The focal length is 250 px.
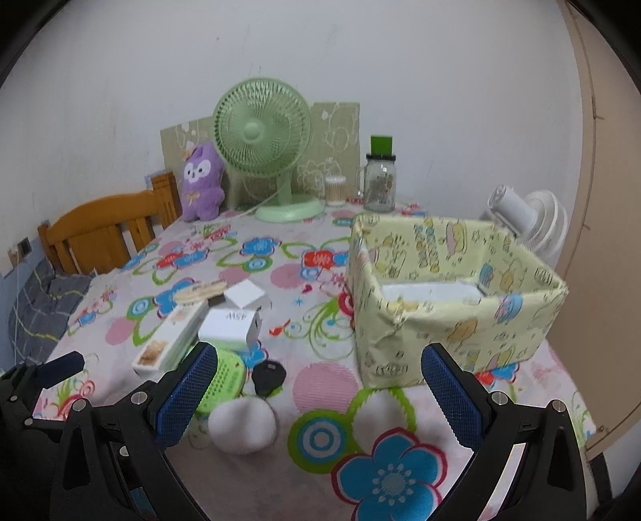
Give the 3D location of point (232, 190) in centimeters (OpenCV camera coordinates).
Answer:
(-25.4, -24.6, 66.5)

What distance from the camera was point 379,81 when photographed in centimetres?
50.5

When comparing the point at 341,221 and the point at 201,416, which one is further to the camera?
the point at 341,221

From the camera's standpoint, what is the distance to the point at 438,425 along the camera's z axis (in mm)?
156

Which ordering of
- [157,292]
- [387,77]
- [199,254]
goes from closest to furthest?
[157,292] < [199,254] < [387,77]

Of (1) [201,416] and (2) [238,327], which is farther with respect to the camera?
(2) [238,327]

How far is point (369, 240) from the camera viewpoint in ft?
0.881

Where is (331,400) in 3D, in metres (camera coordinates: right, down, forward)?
(0.011, 0.106, 0.188)

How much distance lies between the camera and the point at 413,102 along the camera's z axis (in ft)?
1.752

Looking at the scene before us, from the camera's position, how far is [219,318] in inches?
9.56

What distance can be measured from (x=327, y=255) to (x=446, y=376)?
0.328 meters

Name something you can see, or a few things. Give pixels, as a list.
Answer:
- yellow patterned fabric bin [452,296]
- white fan [529,220]

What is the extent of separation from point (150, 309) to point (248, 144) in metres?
0.341

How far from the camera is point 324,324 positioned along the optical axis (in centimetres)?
26.8

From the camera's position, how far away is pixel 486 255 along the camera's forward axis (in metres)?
0.271

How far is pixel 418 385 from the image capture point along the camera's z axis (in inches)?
7.53

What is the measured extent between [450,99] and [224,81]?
2.140 feet

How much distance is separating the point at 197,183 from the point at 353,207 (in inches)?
16.12
